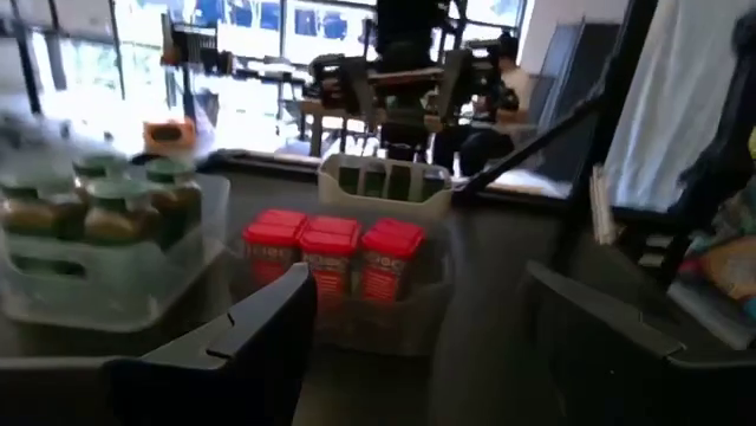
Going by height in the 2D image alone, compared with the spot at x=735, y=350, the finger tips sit higher.
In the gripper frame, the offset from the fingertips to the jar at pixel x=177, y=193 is 212 mm to the left, 51 mm down and 262 mm forward.
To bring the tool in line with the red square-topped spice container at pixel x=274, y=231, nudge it left.
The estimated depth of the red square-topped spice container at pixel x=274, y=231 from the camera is 341 mm.
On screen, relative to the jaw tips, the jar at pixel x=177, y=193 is higher.
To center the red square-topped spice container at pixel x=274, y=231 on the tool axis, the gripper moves 106 mm to the left and 73 mm down.
